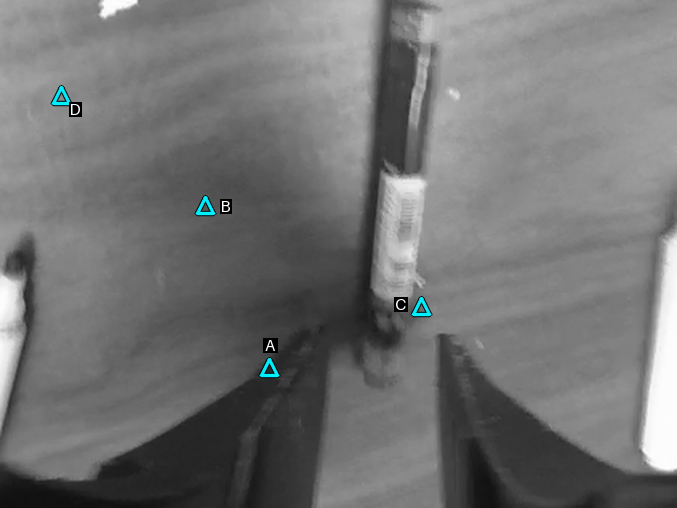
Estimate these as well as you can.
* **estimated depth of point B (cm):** 13.4
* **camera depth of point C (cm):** 16.0
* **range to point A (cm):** 11.8
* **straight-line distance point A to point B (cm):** 3.8
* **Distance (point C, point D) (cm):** 9.3
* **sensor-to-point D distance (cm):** 11.8
